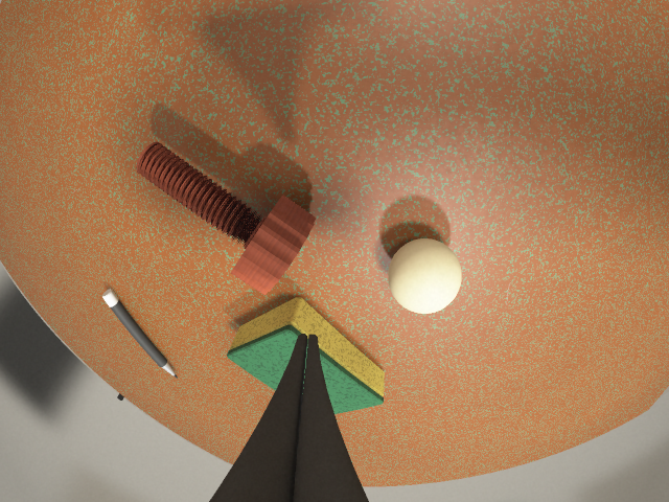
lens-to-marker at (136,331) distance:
253 millimetres
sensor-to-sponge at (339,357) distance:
193 millimetres
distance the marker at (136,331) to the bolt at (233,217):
233 millimetres
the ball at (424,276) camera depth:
128 millimetres
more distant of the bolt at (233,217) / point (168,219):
Point (168,219)
